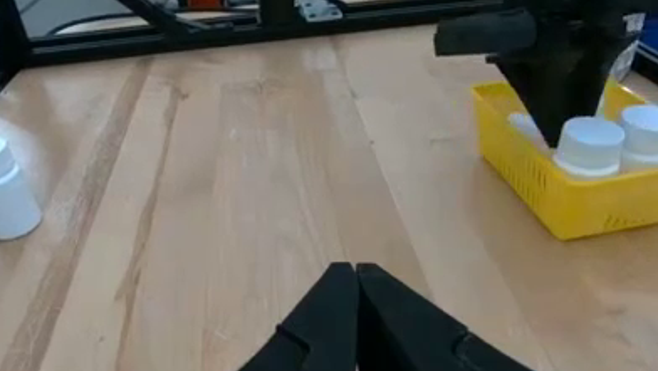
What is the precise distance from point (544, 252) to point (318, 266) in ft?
0.487

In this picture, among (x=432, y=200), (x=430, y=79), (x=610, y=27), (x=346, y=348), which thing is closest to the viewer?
(x=346, y=348)

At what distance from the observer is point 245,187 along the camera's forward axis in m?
0.443

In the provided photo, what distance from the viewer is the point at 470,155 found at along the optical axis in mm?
468

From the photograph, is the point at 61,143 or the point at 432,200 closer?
the point at 432,200

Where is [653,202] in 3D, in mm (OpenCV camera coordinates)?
(207, 11, 358)

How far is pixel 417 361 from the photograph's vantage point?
0.066 metres

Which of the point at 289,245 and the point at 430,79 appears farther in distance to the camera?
the point at 430,79

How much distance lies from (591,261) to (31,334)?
353 millimetres

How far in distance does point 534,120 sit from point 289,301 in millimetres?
208

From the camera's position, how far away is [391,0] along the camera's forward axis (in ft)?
2.585

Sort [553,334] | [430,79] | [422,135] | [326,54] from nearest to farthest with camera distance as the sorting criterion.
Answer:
[553,334]
[422,135]
[430,79]
[326,54]

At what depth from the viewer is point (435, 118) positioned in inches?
20.70

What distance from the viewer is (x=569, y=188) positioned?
0.342 m

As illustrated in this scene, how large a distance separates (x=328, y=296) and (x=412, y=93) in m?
0.508

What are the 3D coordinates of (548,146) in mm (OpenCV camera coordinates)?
(149, -26, 380)

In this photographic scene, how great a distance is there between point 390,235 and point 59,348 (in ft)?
0.733

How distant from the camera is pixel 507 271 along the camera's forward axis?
0.350 m

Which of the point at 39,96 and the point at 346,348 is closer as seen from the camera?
the point at 346,348

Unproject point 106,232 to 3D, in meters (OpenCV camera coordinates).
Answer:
(-0.169, 0.036, 0.402)

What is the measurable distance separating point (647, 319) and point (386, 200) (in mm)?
183

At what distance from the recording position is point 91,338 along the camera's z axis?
12.44 inches

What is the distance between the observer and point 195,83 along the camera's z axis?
0.630m
